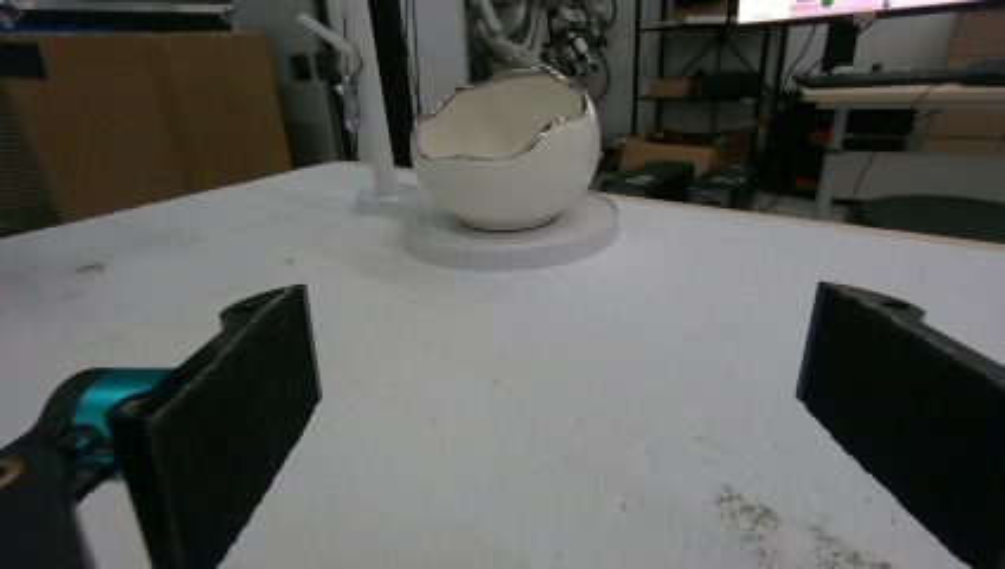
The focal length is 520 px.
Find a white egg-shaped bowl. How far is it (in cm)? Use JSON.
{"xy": [508, 136], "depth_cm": 40.5}
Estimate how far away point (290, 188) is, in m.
0.599
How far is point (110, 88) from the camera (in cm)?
116.8
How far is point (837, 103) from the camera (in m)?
1.139
